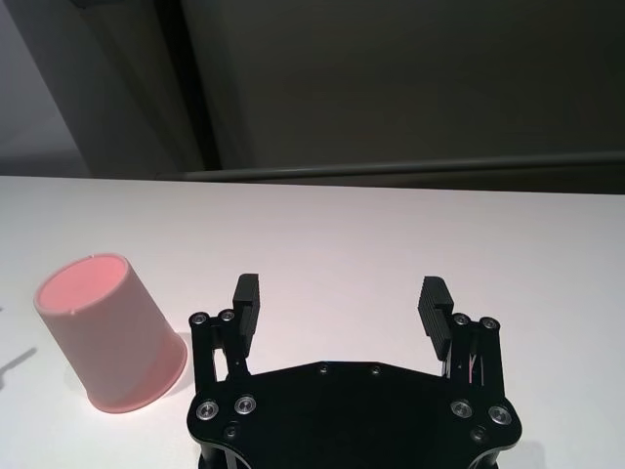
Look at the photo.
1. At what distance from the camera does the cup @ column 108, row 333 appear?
It's roughly 20.9cm from the lens.
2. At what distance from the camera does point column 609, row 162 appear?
It's roughly 66.4cm from the lens.
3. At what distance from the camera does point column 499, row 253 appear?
It's roughly 32.0cm from the lens.
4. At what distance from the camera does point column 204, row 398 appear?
It's roughly 10.8cm from the lens.
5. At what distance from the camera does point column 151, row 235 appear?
It's roughly 40.9cm from the lens.
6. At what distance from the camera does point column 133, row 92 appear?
It's roughly 74.2cm from the lens.
